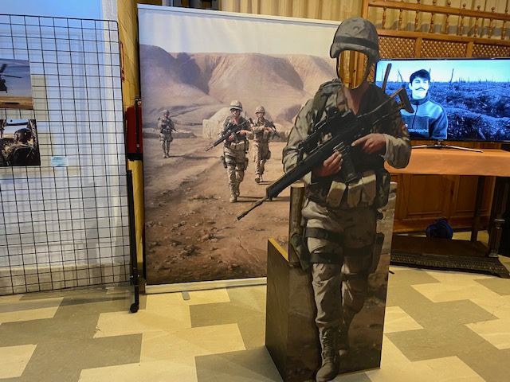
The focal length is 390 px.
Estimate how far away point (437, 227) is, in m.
3.928
